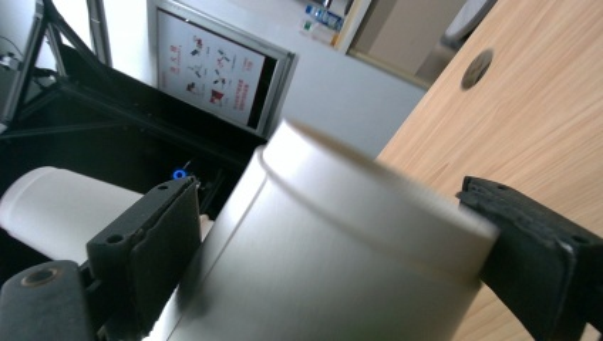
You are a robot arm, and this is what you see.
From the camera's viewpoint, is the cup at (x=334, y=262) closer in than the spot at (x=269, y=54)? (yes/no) yes
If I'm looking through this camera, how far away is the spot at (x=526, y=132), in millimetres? 235 mm
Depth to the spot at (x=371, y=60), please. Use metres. 1.501 m
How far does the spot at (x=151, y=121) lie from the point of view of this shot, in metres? 1.641 m
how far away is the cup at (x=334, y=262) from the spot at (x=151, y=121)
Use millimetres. 1796 mm
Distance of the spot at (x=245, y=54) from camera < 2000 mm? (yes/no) yes
